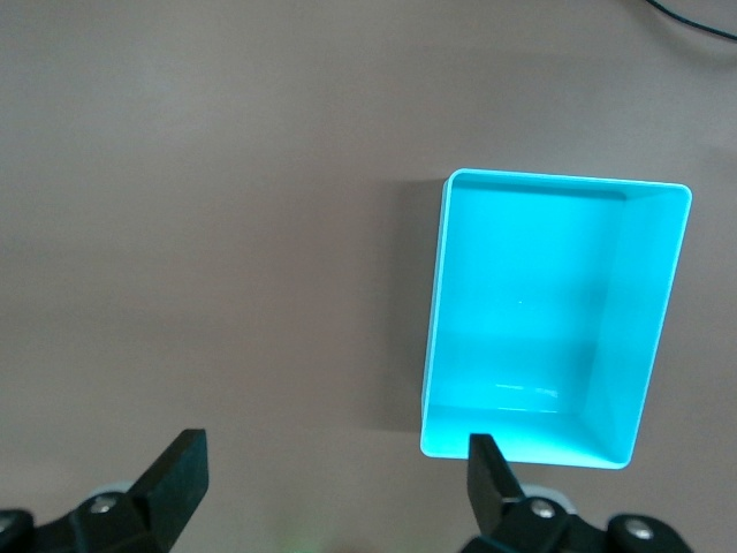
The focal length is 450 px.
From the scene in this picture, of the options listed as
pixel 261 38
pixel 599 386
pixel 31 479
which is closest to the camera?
pixel 261 38

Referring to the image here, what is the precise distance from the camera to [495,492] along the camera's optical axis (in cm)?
11.5

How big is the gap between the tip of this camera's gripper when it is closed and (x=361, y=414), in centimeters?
46.0

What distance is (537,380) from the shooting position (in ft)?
1.937

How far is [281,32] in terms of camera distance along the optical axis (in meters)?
0.501

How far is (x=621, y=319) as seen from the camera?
533mm

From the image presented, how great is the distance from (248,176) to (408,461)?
437mm

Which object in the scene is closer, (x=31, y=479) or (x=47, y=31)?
(x=47, y=31)

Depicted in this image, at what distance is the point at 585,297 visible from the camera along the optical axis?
1.849 feet

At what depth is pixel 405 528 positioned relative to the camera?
0.647 metres

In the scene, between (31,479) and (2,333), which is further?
(31,479)

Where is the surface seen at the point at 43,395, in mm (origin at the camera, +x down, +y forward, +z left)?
(162, 609, 453)

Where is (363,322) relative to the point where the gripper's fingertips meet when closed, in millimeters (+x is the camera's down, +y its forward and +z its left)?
(-3, 413, -1)

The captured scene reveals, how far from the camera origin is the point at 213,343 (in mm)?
588

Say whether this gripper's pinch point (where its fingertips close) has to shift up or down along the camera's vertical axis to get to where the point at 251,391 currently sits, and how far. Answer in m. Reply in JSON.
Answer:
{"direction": "down", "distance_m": 0.093}

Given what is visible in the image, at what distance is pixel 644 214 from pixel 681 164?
0.087 meters

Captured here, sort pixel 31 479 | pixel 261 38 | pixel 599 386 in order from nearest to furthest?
1. pixel 261 38
2. pixel 599 386
3. pixel 31 479

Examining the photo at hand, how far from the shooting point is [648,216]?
495 mm

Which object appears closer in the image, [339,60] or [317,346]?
[339,60]

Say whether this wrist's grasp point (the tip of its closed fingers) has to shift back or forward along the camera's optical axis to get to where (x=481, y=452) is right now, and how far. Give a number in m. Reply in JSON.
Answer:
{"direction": "back", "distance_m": 0.032}

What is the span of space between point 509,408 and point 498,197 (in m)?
0.283

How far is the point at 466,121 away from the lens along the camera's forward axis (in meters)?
0.519

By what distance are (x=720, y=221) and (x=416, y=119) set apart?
391 mm

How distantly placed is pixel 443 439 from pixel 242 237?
348 mm

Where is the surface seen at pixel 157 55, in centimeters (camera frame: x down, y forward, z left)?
(-25.6, 50.9, 24.7)

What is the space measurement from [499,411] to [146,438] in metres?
0.490

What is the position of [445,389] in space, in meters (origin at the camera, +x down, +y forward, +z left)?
(0.149, 0.596, -0.099)
